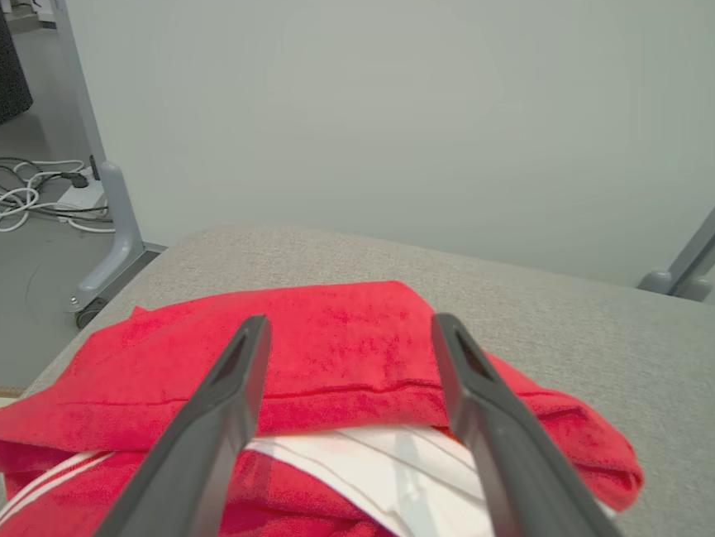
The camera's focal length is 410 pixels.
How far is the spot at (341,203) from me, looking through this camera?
about 70.1 centimetres
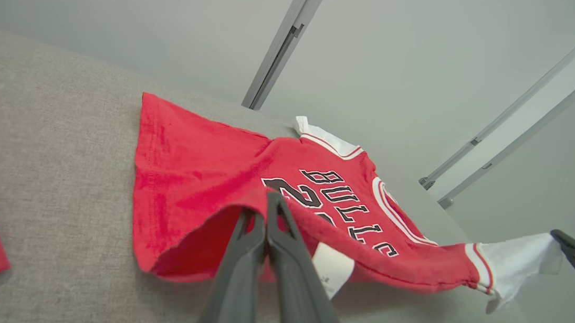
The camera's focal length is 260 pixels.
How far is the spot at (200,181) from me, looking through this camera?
about 24.7 centimetres
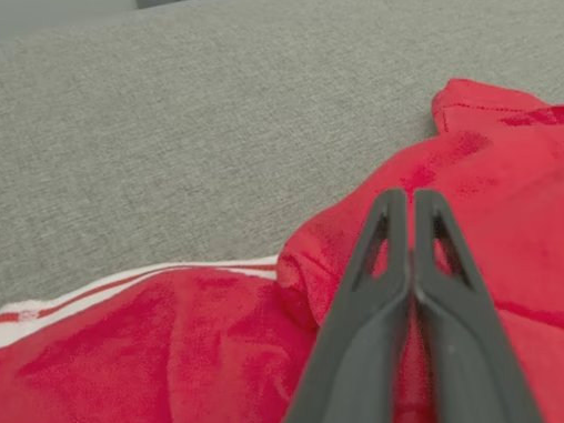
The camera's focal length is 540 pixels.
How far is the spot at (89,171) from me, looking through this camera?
about 23.9 centimetres
